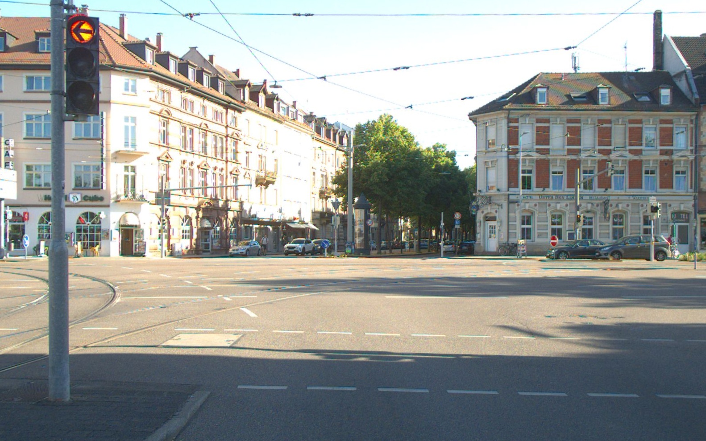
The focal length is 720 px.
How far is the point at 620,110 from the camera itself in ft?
188

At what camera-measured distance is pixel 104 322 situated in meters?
11.6

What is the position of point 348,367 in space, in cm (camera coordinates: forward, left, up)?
(806, 5, -158)

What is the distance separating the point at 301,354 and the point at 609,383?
11.7 ft

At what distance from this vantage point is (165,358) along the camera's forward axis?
27.1 ft

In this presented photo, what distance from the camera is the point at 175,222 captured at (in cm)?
6318

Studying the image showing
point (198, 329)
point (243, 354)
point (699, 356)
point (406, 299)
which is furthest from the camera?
point (406, 299)

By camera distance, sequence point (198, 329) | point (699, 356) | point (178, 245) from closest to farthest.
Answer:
point (699, 356) → point (198, 329) → point (178, 245)

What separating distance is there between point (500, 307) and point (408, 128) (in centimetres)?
5807

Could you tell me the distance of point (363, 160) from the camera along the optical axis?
6888cm

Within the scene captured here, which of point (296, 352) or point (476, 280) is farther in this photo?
point (476, 280)

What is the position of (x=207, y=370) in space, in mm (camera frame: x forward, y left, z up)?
(7639, 1542, -1521)

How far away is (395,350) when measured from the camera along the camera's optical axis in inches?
363

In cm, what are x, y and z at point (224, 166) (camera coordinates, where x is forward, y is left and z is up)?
(7308, 1300, 520)

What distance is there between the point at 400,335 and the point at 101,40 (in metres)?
6.08

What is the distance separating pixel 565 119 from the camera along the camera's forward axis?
58017 millimetres

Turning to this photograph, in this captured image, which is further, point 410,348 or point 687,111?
point 687,111

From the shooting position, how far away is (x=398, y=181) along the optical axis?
6902 centimetres

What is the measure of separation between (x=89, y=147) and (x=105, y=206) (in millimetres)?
4651

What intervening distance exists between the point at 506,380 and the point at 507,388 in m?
0.38

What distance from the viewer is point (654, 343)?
10.4m

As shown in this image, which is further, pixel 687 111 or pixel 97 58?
pixel 687 111

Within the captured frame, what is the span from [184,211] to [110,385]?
59805mm
